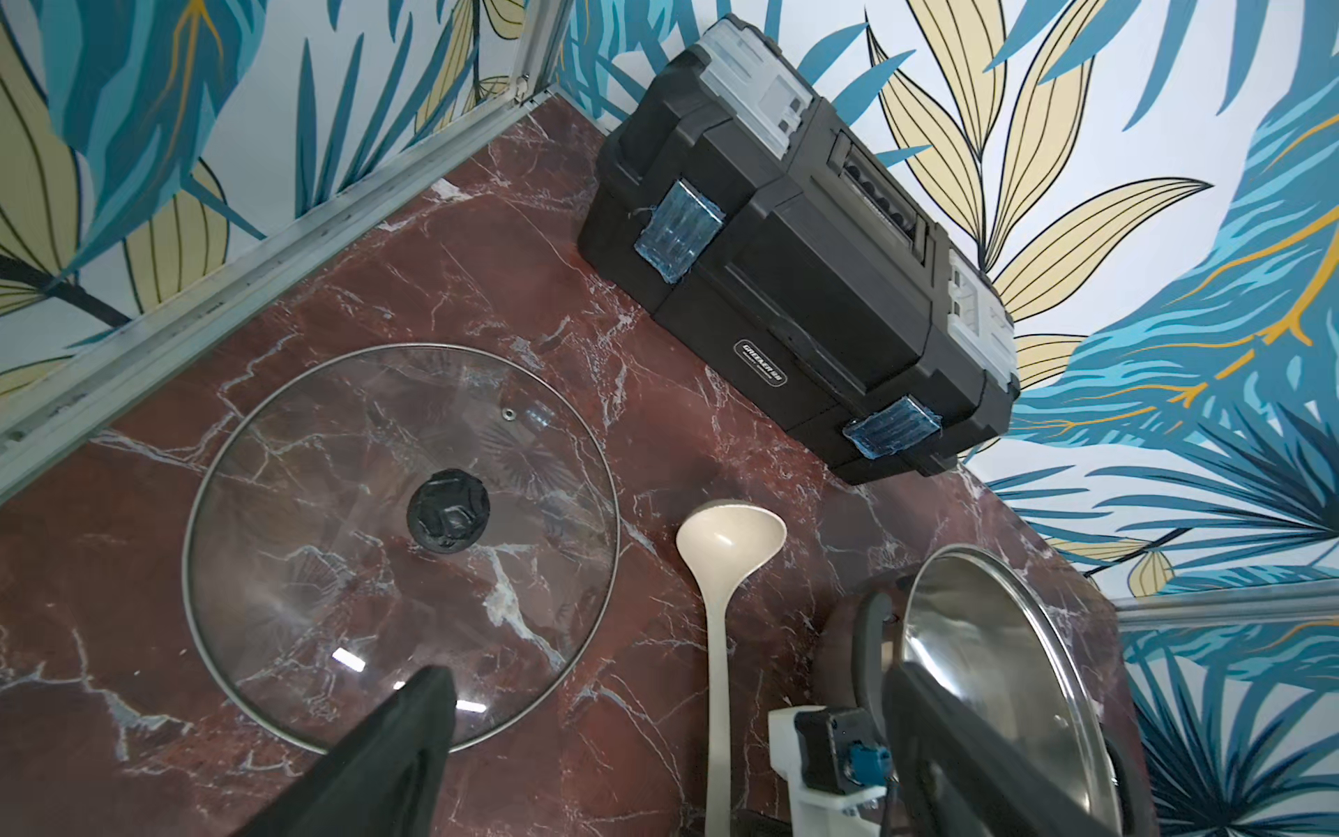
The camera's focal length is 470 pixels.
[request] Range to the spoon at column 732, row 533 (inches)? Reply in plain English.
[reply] The camera sees the spoon at column 732, row 533 at a depth of 14.7 inches.
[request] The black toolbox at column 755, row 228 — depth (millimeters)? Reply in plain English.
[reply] The distance between the lens and the black toolbox at column 755, row 228 is 351 millimeters.
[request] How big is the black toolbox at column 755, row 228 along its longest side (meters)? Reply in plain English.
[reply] Along its longest axis, the black toolbox at column 755, row 228 measures 0.384 meters.
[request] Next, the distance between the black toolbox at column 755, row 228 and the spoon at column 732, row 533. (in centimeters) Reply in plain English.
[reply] Straight-line distance, the black toolbox at column 755, row 228 to the spoon at column 732, row 533: 22.1 centimeters.
